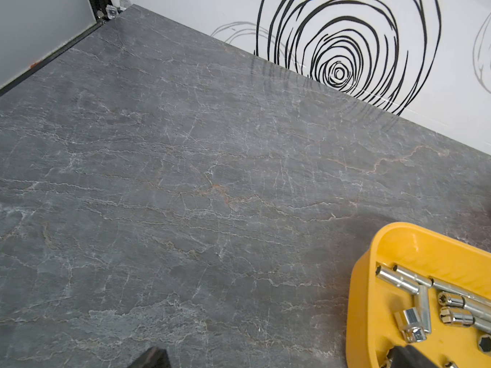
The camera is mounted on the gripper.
With x increasing rightward, is the step dx from the image centre to the slim socket at (x=449, y=300) positive? yes
Is 'go right' good advice for getting the gripper to the slim socket at (x=449, y=300), judging by the camera view? yes
